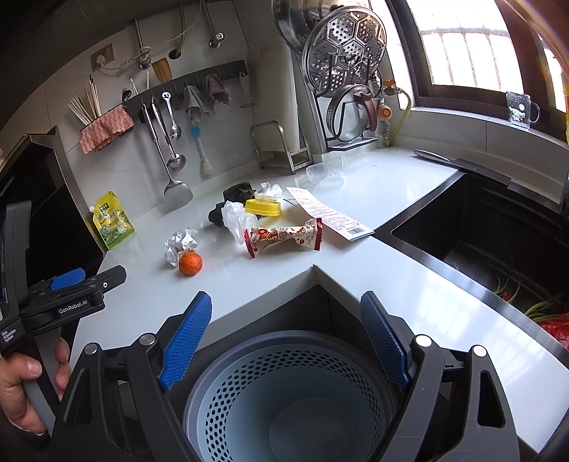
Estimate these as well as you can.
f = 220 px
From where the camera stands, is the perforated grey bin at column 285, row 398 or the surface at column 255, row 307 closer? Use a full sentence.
Between the perforated grey bin at column 285, row 398 and the surface at column 255, row 307, the lens is nearest to the surface at column 255, row 307.
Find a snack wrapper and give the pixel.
column 285, row 237
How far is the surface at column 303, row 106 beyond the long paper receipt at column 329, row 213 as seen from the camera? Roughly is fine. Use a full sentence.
The depth gap between the long paper receipt at column 329, row 213 and the farther surface at column 303, row 106 is 17 cm.
